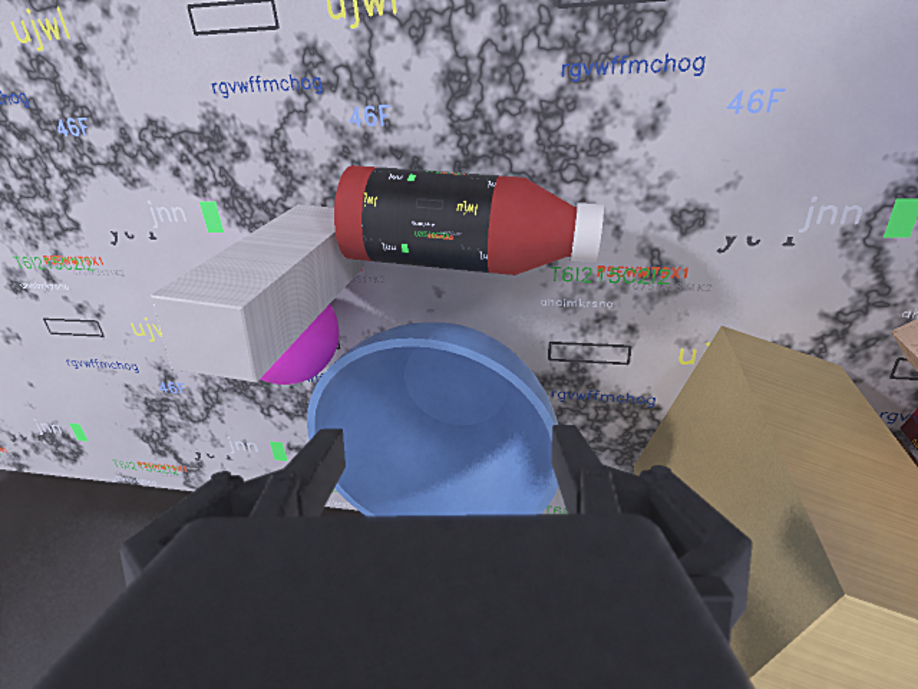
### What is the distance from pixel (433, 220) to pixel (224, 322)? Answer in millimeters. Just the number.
112

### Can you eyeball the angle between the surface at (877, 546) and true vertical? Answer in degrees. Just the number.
0

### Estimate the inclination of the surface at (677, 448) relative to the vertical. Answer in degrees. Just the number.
0

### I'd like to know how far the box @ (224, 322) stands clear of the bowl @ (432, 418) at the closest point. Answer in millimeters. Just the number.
25

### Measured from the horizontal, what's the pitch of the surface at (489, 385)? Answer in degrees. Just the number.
0

